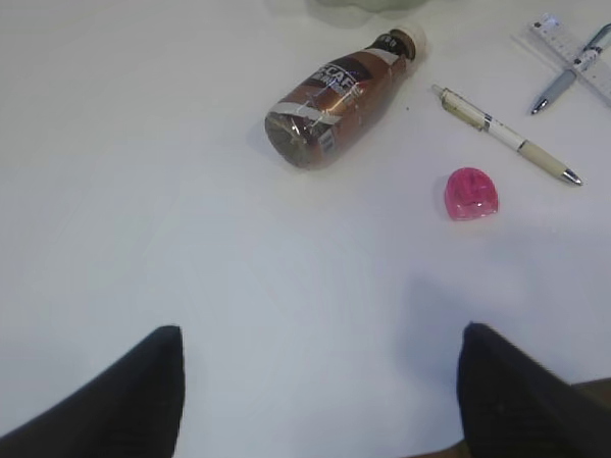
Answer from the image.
For the fingertips to meet the bottle @ (324,112), what sideways, vertical and forward/back shift is required? Round it. Answer: 0in right, then 1in up, then 12in forward.
For the fingertips to meet the pen @ (454,104), what sideways, vertical and forward/back shift is required? Round it. Answer: 5in right, then 1in up, then 14in forward.
